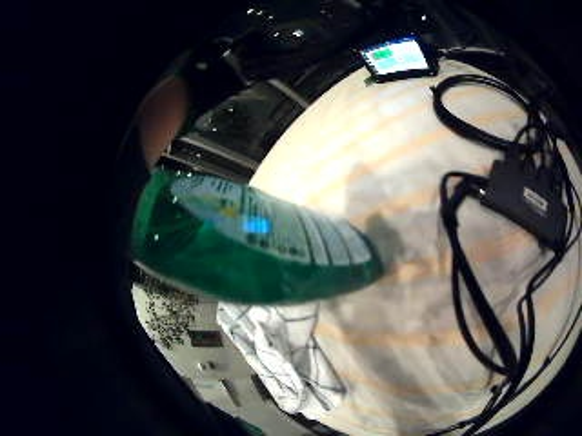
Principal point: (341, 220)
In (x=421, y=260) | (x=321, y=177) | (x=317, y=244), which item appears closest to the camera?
(x=317, y=244)

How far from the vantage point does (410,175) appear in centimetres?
14.3

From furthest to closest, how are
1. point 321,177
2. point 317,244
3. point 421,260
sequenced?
point 321,177, point 421,260, point 317,244

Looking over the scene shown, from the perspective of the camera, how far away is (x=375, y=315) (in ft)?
0.43

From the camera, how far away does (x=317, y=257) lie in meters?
0.08

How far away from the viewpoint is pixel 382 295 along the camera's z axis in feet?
0.44

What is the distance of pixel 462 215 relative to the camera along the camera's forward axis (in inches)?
4.07

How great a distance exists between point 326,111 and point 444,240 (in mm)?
371

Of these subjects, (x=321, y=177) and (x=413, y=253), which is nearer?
(x=413, y=253)

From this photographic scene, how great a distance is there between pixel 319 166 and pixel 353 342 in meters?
0.28

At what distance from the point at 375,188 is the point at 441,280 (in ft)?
0.40

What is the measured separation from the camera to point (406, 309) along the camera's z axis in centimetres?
11.3

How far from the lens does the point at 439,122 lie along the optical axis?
127mm

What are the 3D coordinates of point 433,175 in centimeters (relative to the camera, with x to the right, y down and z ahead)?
(9.3, -4.5, 12.6)

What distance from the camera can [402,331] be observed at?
0.11 m

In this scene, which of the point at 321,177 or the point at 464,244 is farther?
the point at 321,177

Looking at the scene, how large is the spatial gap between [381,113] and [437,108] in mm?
94

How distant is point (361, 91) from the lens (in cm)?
23.5

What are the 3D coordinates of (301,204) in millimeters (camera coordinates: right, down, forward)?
(-74, -29, 268)

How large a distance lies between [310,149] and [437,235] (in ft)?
0.98

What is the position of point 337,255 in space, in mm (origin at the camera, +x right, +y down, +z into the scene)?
(-2, 23, 94)

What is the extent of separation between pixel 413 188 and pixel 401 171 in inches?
1.02

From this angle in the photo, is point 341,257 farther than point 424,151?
No
